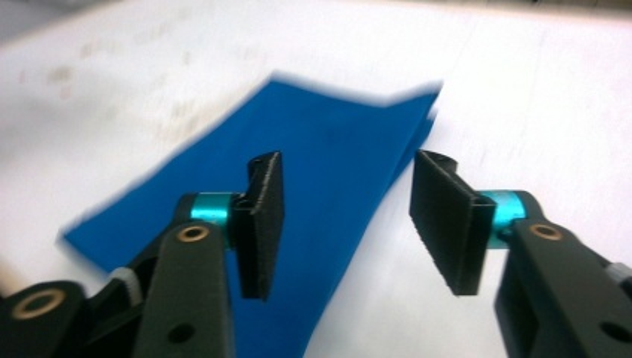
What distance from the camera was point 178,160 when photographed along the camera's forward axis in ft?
0.907

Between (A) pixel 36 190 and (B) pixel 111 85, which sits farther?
(B) pixel 111 85

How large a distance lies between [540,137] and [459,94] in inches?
3.24

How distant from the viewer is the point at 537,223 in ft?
0.233

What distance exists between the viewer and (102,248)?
217 millimetres

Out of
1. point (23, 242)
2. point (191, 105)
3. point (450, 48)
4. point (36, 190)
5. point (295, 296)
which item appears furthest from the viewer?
point (450, 48)

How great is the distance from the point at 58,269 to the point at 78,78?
1.042ft

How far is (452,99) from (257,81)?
20.7cm

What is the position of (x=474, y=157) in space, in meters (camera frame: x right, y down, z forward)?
(0.121, -0.016, 0.246)

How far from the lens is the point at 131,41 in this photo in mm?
504

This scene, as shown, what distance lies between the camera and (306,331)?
0.539 feet

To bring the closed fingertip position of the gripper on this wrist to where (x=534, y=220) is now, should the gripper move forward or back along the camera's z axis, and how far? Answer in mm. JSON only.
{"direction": "back", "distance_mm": 39}

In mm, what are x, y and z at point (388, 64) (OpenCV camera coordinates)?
(81, -127, 362)

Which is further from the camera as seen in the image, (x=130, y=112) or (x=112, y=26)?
(x=112, y=26)

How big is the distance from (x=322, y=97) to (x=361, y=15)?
9.44 inches

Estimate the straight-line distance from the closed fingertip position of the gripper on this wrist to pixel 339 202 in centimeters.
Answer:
11.4

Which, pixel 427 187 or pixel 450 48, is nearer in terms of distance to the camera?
pixel 427 187

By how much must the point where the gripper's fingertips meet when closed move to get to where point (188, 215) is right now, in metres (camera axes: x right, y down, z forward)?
(-0.041, 0.003, -0.030)

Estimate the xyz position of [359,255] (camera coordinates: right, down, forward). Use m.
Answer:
(0.027, 0.047, 0.197)

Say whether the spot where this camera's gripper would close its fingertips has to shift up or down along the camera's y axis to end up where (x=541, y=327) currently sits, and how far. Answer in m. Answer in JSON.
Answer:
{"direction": "down", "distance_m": 0.018}

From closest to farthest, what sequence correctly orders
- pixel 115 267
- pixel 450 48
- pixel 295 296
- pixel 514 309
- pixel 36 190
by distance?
pixel 514 309
pixel 295 296
pixel 115 267
pixel 36 190
pixel 450 48

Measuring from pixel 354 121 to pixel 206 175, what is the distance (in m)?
0.130

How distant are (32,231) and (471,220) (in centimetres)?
29.8

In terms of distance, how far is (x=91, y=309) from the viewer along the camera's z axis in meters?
0.057

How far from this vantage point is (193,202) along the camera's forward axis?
0.086 metres

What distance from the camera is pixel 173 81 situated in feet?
1.270

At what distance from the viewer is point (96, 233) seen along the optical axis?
0.746 ft
